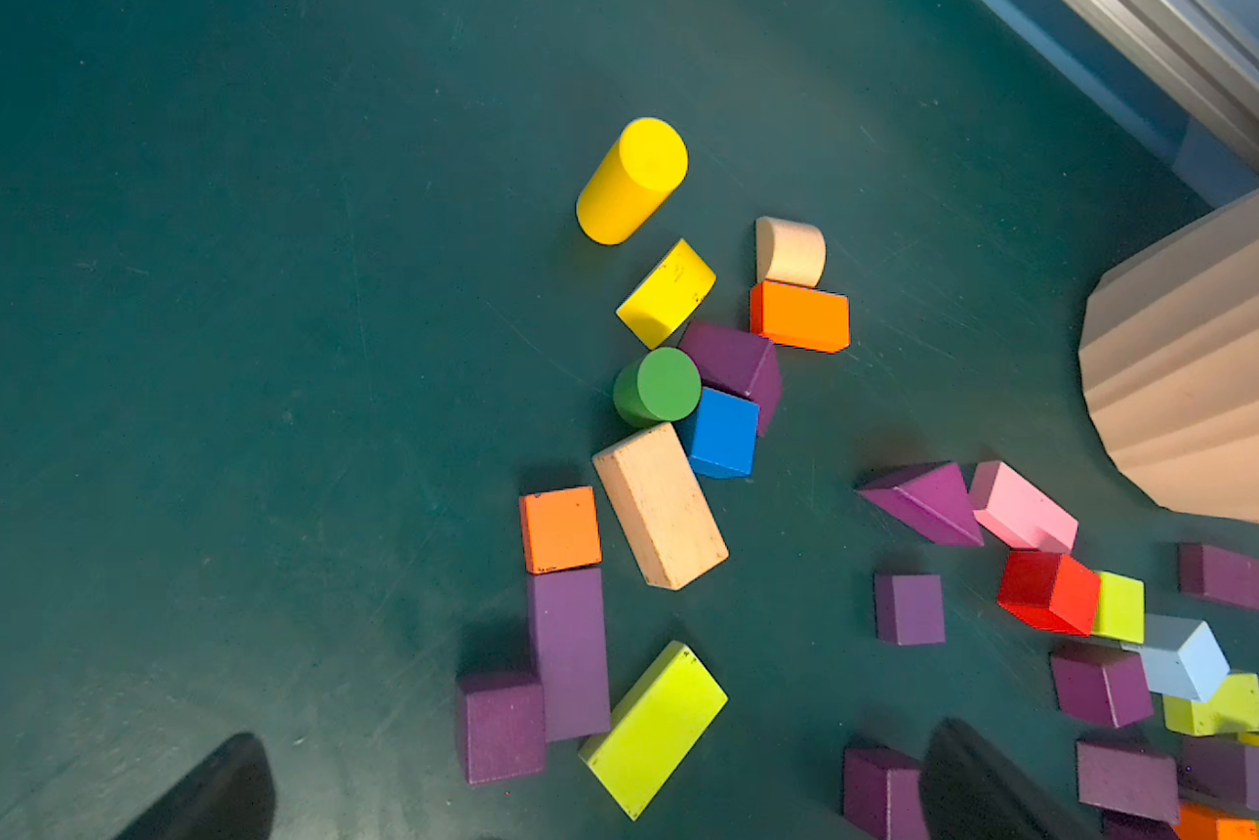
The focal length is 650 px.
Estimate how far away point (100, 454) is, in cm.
23.7
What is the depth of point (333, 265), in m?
0.27
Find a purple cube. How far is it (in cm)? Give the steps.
Location: (501, 722)
Opposite edges: (461, 730), (546, 724)
Apparent span = √((546 - 461)² + (730 - 724)²) = 85 px
Real span ≈ 3.0 cm
Distance from the camera = focal length × real span / apparent span = 650 × 3.0 / 85 = 22.9 cm
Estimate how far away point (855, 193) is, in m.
0.36
